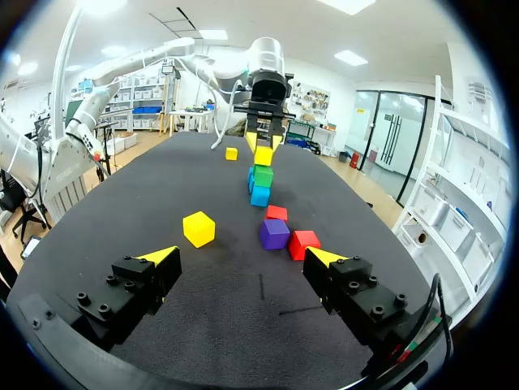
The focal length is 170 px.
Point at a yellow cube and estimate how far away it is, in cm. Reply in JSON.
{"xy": [198, 228], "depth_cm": 19.5}
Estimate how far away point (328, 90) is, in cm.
396.2
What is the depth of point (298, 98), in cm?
415.8
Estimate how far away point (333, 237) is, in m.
0.263
